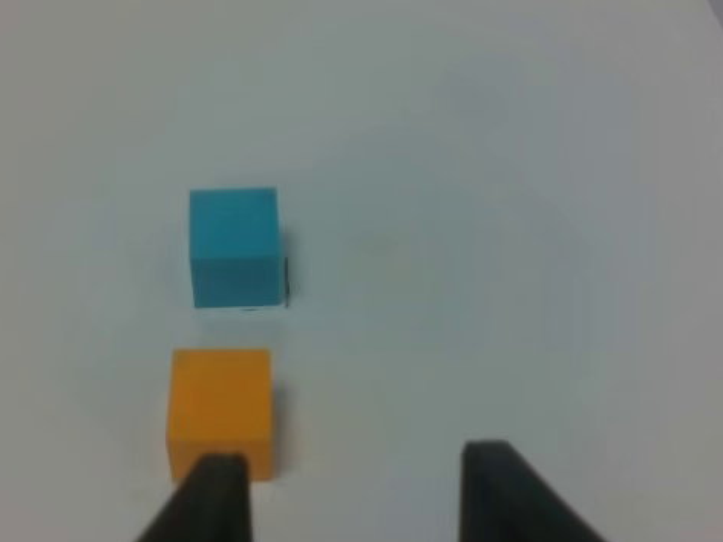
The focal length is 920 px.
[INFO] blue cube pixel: x=233, y=247
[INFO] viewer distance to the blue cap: blue cap not visible
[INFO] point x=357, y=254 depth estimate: 45.5 cm
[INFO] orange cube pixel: x=222, y=409
